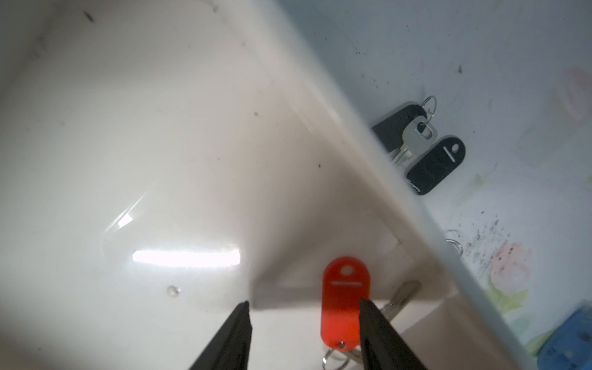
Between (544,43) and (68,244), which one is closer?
(68,244)

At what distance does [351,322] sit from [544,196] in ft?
0.580

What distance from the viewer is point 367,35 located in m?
0.140

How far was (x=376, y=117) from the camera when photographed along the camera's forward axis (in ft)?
0.495

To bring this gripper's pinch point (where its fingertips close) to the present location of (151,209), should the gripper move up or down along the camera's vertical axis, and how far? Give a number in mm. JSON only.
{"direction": "up", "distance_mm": 44}

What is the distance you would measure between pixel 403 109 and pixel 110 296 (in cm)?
19.8

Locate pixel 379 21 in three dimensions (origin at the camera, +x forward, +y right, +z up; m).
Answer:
(0.138, 0.054, 0.106)

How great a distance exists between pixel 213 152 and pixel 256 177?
0.065ft

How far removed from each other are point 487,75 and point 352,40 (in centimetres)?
9.6

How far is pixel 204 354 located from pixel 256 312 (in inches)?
2.60

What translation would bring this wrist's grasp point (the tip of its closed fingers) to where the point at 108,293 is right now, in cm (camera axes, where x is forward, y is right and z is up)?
(0.3, -9.1, 0.6)

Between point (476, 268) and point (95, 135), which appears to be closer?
point (95, 135)

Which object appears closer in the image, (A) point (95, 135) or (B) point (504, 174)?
(A) point (95, 135)

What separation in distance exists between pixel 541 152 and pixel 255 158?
20.9 centimetres

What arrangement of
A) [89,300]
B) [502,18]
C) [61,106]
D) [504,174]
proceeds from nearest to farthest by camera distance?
[61,106], [89,300], [502,18], [504,174]

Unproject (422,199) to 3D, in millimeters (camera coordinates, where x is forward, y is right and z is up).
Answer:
(163, 97, -6)

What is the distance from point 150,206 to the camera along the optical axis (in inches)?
3.35

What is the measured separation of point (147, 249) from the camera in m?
0.090

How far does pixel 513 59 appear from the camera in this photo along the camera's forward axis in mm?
141

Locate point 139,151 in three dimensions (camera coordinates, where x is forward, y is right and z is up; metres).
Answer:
(0.082, -0.063, 0.015)

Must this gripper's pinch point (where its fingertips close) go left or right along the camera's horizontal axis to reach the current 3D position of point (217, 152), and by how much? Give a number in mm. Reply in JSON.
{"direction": "left", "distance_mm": 33}

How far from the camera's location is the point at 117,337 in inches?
4.07

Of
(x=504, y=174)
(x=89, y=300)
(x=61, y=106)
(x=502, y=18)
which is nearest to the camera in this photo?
(x=61, y=106)

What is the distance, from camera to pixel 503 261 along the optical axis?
0.172 meters

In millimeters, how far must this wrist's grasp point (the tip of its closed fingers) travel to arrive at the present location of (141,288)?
76

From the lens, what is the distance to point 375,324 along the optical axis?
0.244 feet

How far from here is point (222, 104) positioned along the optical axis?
82mm
